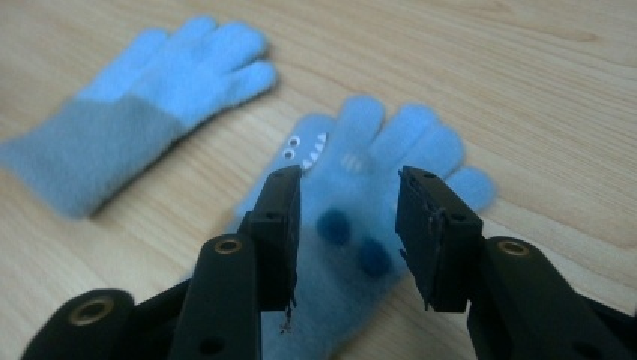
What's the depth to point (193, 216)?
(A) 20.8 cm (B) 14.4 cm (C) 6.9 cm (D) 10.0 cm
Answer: B
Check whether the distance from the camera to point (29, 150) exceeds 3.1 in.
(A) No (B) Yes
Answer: B
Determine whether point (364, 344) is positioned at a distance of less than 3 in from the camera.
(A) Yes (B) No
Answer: B
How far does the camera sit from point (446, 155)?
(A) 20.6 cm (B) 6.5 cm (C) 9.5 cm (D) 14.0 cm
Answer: D
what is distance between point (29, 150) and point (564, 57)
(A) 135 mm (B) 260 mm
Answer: B
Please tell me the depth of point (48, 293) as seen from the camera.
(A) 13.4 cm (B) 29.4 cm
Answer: A
